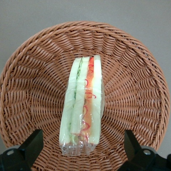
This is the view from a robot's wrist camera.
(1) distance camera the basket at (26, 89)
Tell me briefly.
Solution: 26.9 centimeters from the camera.
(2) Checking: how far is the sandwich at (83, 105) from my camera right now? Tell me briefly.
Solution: I'd say 17.8 centimeters.
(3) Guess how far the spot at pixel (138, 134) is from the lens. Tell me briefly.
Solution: It's roughly 26.0 centimeters from the lens.
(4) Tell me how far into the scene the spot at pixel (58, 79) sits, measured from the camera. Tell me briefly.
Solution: Depth: 26.6 centimeters.
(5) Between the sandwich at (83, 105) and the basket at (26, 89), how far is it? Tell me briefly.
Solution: Approximately 14.3 centimeters.
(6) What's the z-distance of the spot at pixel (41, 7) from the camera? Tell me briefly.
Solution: Roughly 26.8 centimeters.
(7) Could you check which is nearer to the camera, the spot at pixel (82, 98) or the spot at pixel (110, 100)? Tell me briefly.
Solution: The spot at pixel (82, 98) is closest.
